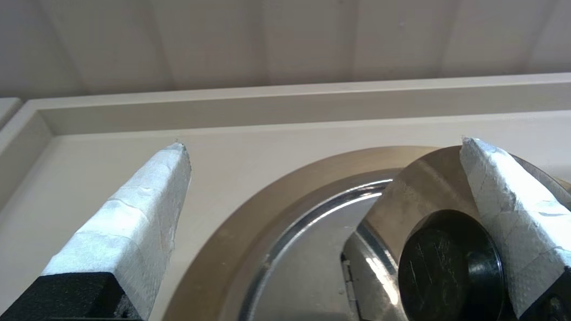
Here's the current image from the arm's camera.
[request] What distance separates the point at (526, 95) from the camera? [inches] Tell me briefly.
[reply] Its depth is about 10.5 inches.
[request] I'd like to know which is nearer the camera: the point at (305, 122) or the point at (280, 164). Tell me briefly.
[reply] Closer: the point at (280, 164)
[request] Does the point at (83, 283) appear closer to the camera than the point at (356, 94) in this picture?
[reply] yes
[request] The point at (219, 169) is it farther from camera than the point at (549, 214)?
[reply] yes
[request] Find the distance between the point at (549, 214) and the point at (219, 169). [inches] Tell me briefly.
[reply] 7.5 inches or so.
